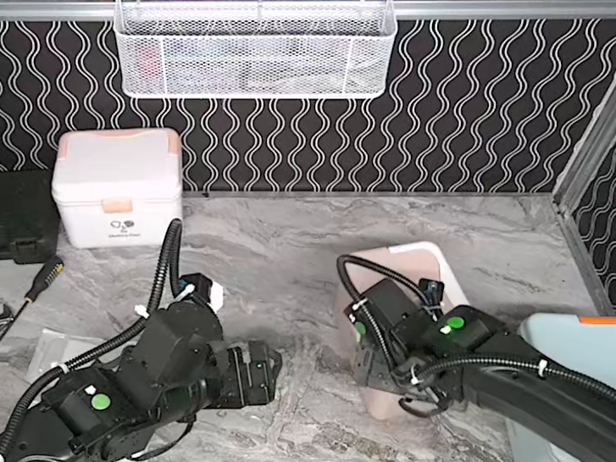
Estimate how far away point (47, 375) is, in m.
0.57
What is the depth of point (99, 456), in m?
0.53
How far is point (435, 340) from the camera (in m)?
0.59
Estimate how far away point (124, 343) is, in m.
0.58
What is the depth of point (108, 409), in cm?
53.4
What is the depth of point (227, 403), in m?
0.67
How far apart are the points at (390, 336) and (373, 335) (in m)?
0.02
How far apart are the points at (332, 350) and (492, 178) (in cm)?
51.4
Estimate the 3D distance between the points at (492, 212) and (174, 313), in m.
0.85
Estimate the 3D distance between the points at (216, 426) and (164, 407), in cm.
36.5
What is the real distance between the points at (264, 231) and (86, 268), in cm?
33.1
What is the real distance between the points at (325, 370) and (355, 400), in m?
0.07
